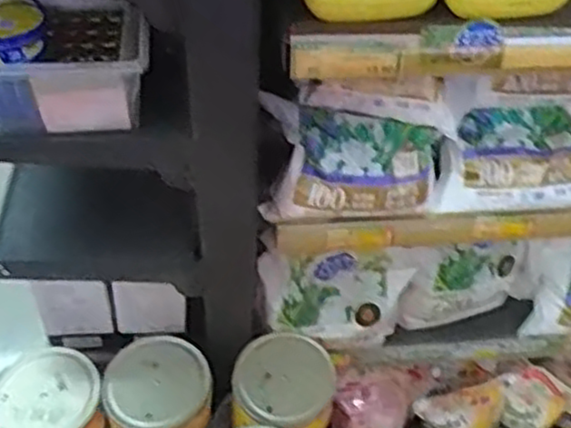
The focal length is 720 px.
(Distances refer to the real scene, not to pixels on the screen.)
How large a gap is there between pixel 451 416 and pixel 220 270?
58.5 centimetres

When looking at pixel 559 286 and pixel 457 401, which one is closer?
pixel 559 286

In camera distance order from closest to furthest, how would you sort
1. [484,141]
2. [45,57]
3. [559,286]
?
1. [45,57]
2. [484,141]
3. [559,286]

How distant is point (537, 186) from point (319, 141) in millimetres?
292

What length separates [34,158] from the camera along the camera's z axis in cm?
82.9

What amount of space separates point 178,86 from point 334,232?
309 millimetres

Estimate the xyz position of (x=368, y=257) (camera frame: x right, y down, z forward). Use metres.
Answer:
(0.120, 0.063, 1.044)

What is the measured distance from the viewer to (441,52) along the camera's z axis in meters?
0.72

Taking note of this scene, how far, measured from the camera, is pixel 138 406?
1059 millimetres

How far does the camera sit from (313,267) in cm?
102.2

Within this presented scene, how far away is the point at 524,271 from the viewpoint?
46.82 inches

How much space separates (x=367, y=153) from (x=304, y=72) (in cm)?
18.5

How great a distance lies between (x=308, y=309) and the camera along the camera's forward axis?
1063mm

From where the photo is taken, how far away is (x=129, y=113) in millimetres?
781

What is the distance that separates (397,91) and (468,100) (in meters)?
0.11

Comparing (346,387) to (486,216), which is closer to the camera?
(486,216)

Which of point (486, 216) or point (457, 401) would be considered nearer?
point (486, 216)

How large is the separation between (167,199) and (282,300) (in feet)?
0.82

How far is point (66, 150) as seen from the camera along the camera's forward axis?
82.3 centimetres

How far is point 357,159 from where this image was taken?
2.874 feet

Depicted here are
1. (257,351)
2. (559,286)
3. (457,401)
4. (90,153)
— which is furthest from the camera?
(457,401)

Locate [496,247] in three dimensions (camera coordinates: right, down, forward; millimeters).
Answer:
(326, 51, 1103)

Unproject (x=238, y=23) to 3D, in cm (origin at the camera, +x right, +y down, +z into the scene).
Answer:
(-4.8, -19.4, 72.6)
